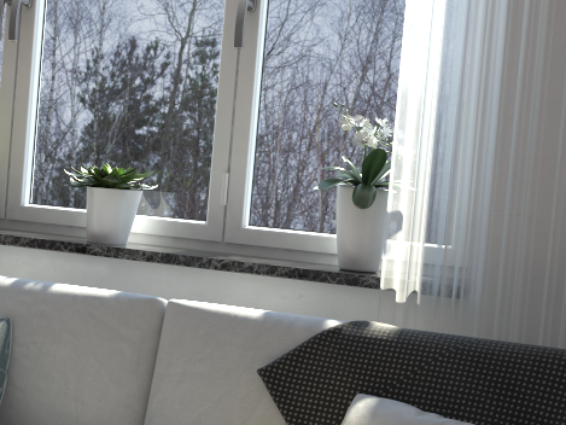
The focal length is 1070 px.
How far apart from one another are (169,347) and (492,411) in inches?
30.6

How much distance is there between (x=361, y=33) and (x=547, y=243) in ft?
2.82

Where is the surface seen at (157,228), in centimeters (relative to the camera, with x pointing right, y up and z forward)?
(-38, -5, 322)

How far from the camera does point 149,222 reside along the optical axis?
3.23m

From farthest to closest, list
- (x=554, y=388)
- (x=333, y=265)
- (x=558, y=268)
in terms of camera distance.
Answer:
(x=333, y=265)
(x=558, y=268)
(x=554, y=388)

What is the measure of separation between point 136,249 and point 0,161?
71 centimetres

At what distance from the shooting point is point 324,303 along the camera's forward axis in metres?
2.82

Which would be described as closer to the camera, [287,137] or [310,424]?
[310,424]

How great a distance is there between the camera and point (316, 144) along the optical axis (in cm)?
310

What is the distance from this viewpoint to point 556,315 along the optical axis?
8.35 ft

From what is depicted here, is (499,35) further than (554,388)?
Yes

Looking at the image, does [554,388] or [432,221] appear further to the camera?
[432,221]

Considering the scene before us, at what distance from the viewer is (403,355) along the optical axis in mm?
2390

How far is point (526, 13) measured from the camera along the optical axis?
2584 mm

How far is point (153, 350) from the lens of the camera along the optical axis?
8.64 feet

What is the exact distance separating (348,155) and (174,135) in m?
0.55

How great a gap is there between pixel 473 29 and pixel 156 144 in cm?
109

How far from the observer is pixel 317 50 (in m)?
3.10

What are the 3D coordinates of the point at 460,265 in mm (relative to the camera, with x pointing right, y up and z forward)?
(433, -129, 2648)

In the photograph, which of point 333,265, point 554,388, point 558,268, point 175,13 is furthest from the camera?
point 175,13

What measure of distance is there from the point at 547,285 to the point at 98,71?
155cm

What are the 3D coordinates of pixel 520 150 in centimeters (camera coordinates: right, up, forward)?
(56, 15, 258)

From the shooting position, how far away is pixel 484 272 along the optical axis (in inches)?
104
